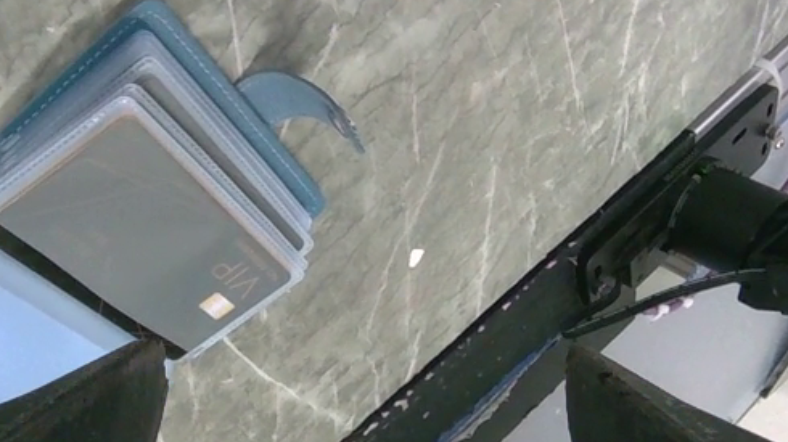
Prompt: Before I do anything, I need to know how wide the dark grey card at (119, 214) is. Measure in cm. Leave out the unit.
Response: 4.9

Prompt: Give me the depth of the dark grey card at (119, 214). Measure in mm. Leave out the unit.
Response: 203

